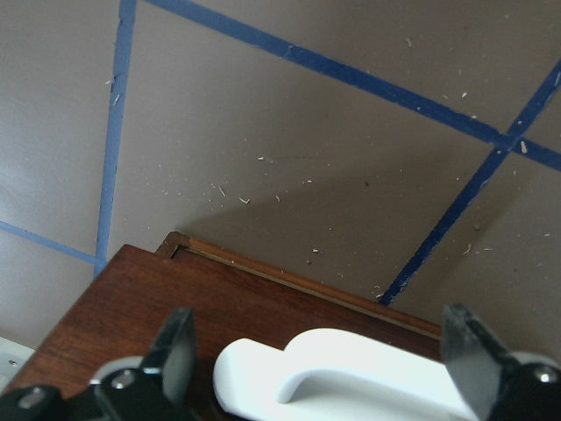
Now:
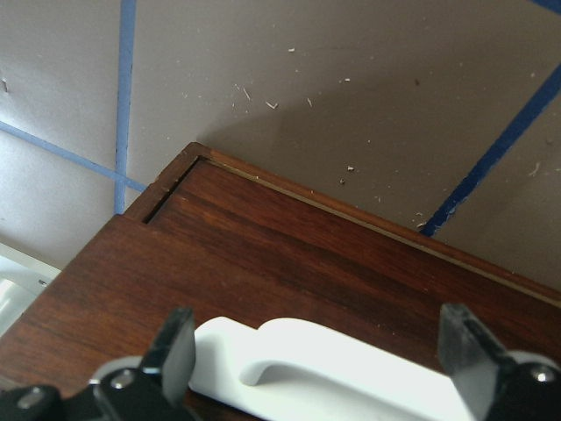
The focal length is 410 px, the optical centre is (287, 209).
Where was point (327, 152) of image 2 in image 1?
[294, 238]
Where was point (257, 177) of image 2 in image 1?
[232, 261]
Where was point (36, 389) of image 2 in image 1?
on the gripper
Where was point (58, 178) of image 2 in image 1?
[36, 263]
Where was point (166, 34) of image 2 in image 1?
[149, 144]
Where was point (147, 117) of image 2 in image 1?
[129, 210]
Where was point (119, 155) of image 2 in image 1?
[100, 243]
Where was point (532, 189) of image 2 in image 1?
[468, 265]
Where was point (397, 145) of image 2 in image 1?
[354, 231]
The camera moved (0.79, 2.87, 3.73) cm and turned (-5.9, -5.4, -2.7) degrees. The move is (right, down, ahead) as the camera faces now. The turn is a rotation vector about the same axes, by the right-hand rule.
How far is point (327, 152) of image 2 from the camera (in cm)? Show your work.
In image 1: (294, 238)
Lens distortion: small
With the camera's turn undone = (294, 238) rotated by (5.9, 5.4, 2.7) degrees = (332, 197)
Parallax in y = 197 - 152 = 45 px
Pixels from centre = 197 - 209 = -12 px
Depth = (focal length · move down - pixels from centre · move ahead) / parallax = (410 · 2.87 - (-12) · 3.73) / 45 = (1176.7 - (-44.76)) / 45 = 1221.46 / 45 = 27.1 cm
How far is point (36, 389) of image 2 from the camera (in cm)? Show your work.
In image 1: it moves with the camera, so can't triangulate
Depth by eye ≈ 9.3 cm
